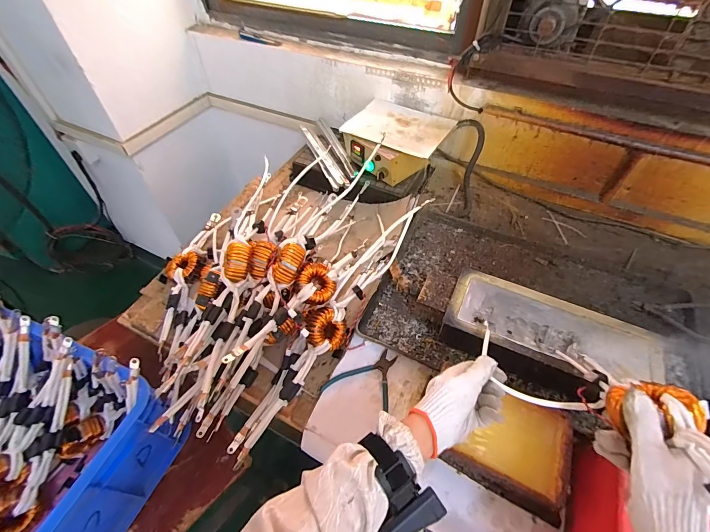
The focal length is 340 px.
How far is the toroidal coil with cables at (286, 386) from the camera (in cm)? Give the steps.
Opposite edges: (331, 305), (234, 471)
True size ≈ 34.3 cm
Size in the image = √((331 − 234)² + (471 − 305)²) = 192 px
Depth = focal length × true size / size in the image = 340 × 34.3 / 192 = 60.7 cm
